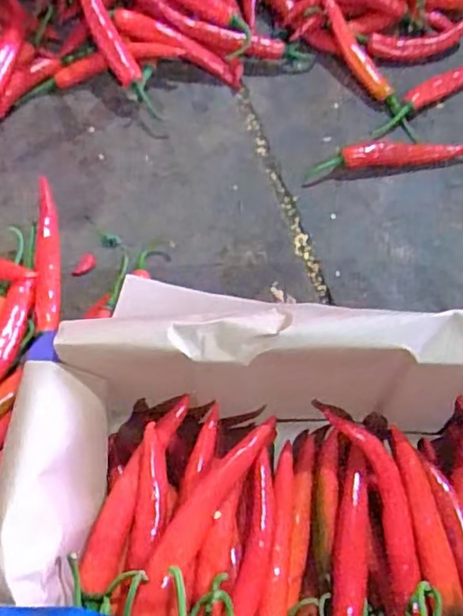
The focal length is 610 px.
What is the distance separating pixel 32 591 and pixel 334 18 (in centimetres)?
52.3

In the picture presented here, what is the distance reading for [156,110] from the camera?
22.16 inches

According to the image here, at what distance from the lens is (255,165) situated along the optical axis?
543mm

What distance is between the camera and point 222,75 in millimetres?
572

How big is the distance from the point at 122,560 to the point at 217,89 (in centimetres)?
41.9

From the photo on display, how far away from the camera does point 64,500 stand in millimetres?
325

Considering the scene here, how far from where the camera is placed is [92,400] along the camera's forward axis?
0.352m

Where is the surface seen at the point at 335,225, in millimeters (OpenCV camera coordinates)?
(87, -69, 513)

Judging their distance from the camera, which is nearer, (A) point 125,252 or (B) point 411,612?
(B) point 411,612

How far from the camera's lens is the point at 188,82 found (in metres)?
0.575

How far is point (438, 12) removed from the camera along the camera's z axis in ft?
1.904

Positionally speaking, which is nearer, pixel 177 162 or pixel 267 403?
pixel 267 403

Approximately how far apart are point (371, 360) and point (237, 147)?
0.938 ft

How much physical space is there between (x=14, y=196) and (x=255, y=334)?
308 mm

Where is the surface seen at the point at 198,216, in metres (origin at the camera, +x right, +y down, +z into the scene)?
(-0.028, -0.077, 0.520)

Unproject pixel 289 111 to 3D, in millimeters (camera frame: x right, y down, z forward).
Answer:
(53, -179, 565)

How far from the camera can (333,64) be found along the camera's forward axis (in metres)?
0.578

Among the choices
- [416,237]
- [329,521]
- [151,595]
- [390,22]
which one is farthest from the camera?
[390,22]

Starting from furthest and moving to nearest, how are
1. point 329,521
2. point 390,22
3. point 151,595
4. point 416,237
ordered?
point 390,22 > point 416,237 > point 329,521 > point 151,595

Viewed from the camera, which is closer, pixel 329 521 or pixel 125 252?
pixel 329 521

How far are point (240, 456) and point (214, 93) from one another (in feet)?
1.172

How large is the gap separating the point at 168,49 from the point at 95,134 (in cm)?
10.1

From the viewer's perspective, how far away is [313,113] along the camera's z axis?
0.559m
